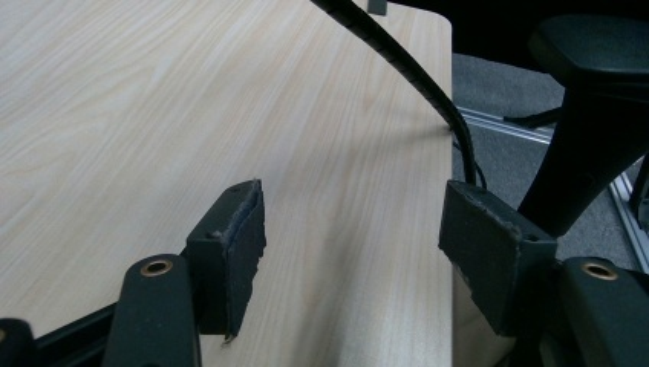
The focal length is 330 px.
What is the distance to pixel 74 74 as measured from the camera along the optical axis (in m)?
0.241

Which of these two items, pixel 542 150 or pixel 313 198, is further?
pixel 542 150

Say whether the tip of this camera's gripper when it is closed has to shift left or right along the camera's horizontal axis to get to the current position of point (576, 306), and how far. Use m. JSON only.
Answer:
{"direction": "right", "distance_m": 0.035}

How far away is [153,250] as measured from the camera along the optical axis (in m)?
0.167

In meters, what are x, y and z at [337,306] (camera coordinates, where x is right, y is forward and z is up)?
(0.006, 0.161, -0.060)

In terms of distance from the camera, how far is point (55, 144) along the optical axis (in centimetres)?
20.1

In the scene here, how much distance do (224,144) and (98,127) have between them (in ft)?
0.267

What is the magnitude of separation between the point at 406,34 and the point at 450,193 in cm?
28.2

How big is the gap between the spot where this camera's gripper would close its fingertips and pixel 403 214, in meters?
0.093

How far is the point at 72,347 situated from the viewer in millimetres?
60

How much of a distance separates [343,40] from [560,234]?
35.2 cm

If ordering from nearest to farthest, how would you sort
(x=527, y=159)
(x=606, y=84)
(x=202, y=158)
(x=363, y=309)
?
(x=363, y=309)
(x=202, y=158)
(x=606, y=84)
(x=527, y=159)

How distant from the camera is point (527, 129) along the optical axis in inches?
51.46

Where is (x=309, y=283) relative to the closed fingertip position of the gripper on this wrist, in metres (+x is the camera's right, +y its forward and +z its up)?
(-0.017, 0.053, -0.043)

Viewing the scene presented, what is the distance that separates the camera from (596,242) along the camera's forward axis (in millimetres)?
1035

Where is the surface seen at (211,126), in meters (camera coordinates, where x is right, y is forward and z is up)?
(-0.076, 0.225, 0.039)

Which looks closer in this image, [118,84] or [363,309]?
[363,309]

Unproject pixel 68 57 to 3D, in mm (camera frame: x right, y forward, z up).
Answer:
(-196, 252, 97)

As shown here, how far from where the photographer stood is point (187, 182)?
0.194 metres

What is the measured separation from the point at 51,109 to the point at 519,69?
72.24 inches

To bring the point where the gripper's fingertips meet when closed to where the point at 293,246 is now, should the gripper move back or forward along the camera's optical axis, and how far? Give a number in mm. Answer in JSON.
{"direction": "forward", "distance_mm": 64}

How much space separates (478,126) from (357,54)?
1147 mm

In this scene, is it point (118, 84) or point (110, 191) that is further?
point (118, 84)

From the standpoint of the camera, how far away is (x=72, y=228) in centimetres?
17.0

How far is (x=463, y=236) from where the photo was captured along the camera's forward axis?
0.091m

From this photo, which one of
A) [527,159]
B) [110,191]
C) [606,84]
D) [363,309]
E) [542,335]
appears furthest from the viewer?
[527,159]
